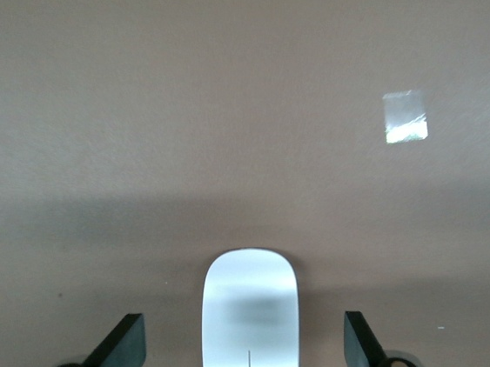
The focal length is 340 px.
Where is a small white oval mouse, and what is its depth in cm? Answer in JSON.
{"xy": [250, 296], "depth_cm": 21.1}
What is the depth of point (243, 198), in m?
0.217
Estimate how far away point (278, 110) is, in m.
0.213
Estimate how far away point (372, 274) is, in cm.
21.6
